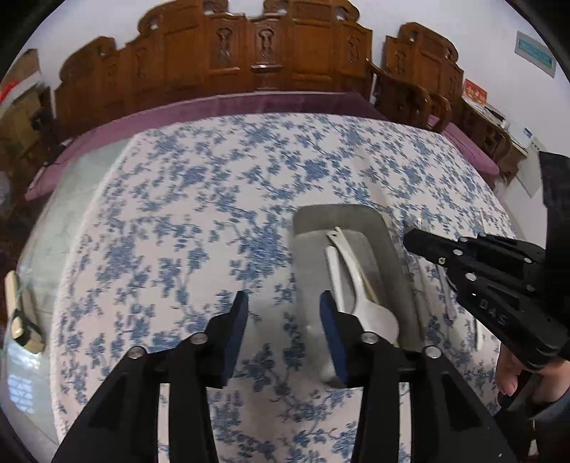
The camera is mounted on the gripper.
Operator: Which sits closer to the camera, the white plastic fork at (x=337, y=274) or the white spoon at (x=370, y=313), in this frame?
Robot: The nearer one is the white spoon.
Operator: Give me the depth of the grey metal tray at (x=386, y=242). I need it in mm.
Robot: It's about 262 millimetres away.
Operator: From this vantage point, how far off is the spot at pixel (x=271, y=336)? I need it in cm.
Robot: Somewhere near 23.0 centimetres.
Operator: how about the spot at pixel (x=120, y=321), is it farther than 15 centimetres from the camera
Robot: yes
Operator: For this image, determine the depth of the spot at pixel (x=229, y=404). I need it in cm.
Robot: Maybe 18.3 centimetres.
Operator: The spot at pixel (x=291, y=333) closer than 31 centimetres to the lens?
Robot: yes
